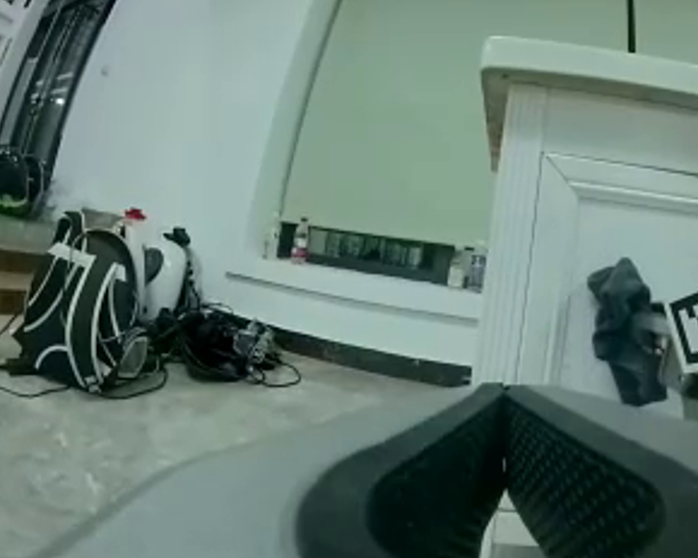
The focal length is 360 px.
Operator: Say whether point (x=475, y=268) is located less than 9.4 feet from the camera that shot this.
Robot: Yes
Operator: Where along the depth axis is the cloth at (x=624, y=328), counting from the camera? No need to be exact.
Robot: 1 foot
Operator: Estimate the distance between the camera and point (x=441, y=167). No need to be exact.
Robot: 5 feet
Operator: Does point (x=376, y=294) lie beyond 2.1 feet of the camera?
Robot: Yes
